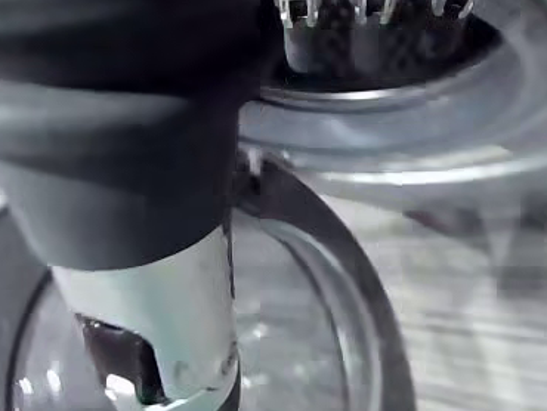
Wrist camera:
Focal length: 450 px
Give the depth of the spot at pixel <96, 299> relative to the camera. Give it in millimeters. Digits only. 67
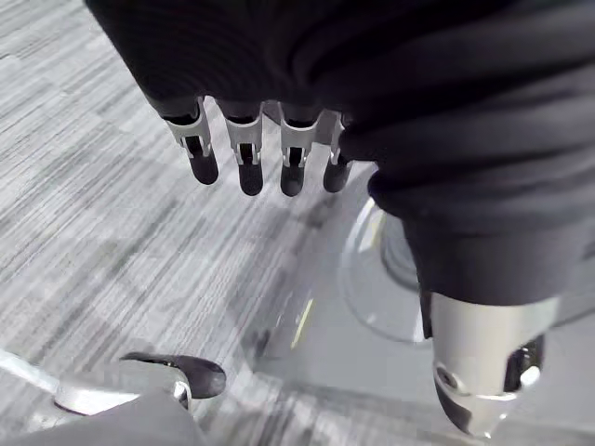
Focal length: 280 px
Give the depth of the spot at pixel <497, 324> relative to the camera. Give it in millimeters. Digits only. 62
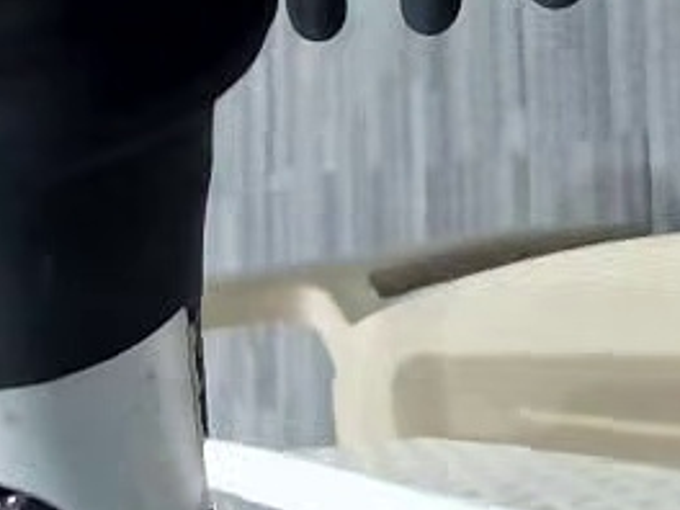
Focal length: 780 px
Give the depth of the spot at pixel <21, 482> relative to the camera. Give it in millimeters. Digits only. 66
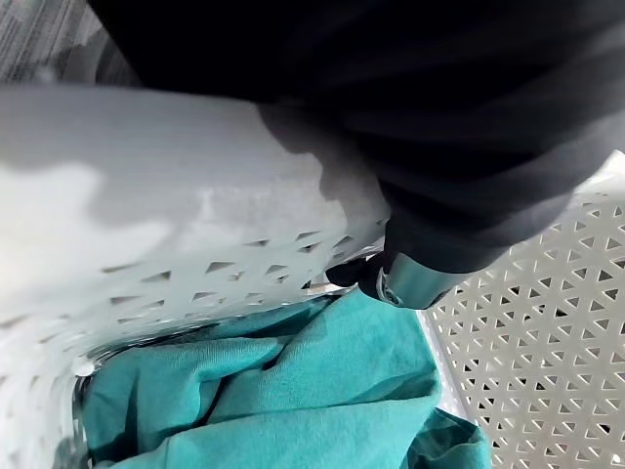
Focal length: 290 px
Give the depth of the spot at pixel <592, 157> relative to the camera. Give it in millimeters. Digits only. 48
